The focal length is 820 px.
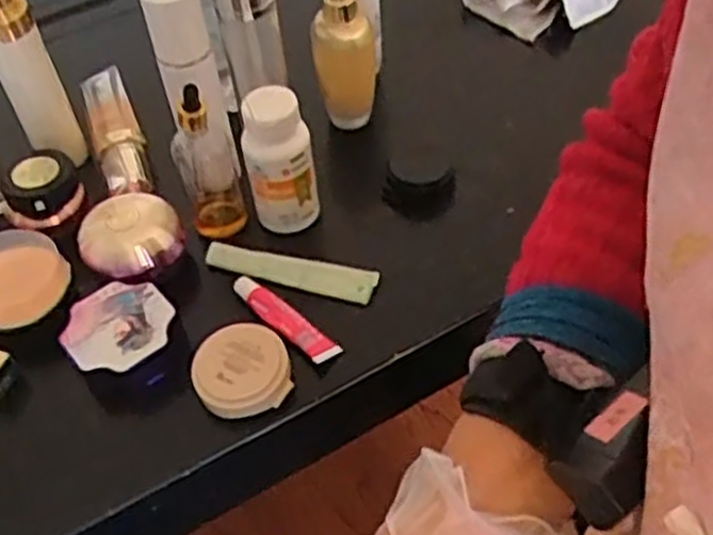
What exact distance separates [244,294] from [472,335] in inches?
6.71

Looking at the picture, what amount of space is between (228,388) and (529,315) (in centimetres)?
25.0

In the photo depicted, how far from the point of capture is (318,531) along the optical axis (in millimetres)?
1249

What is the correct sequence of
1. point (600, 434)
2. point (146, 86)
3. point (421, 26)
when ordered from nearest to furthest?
point (600, 434) < point (146, 86) < point (421, 26)

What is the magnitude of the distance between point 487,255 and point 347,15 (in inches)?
8.75

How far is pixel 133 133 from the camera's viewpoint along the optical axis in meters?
0.68

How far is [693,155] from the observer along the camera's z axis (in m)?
0.25

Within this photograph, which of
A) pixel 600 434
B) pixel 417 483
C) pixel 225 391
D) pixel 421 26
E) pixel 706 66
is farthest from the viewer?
pixel 421 26

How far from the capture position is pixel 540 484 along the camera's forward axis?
1.080ft

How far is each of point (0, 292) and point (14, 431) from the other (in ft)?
0.32

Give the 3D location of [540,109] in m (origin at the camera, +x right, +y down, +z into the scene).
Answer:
(0.166, -0.142, 0.733)

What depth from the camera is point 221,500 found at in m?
0.58

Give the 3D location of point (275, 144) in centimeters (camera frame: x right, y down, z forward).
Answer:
(-5.8, -8.8, 58.5)

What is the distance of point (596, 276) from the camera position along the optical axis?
13.67 inches

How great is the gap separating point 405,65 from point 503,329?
86.8 cm

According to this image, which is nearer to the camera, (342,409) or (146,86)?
(342,409)

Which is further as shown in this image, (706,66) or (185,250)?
(185,250)

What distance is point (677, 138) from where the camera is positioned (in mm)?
255

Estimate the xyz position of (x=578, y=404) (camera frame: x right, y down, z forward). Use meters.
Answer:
(0.089, 0.055, 0.327)

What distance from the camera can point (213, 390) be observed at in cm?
53.6

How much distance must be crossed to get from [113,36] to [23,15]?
266 mm

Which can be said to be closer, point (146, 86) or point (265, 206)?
point (265, 206)

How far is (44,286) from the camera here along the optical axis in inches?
22.67
